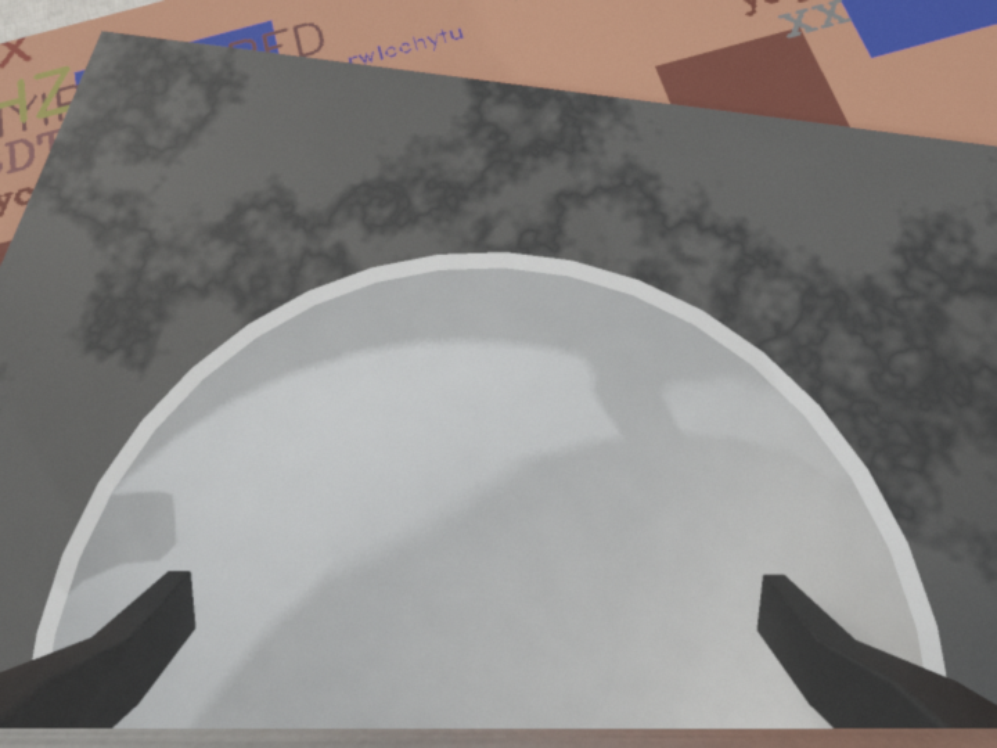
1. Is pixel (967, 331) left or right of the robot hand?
right
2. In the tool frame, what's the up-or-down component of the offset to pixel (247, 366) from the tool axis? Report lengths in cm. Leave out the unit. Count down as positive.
-4
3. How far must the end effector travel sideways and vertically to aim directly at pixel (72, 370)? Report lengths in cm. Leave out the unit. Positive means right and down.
-10, -3
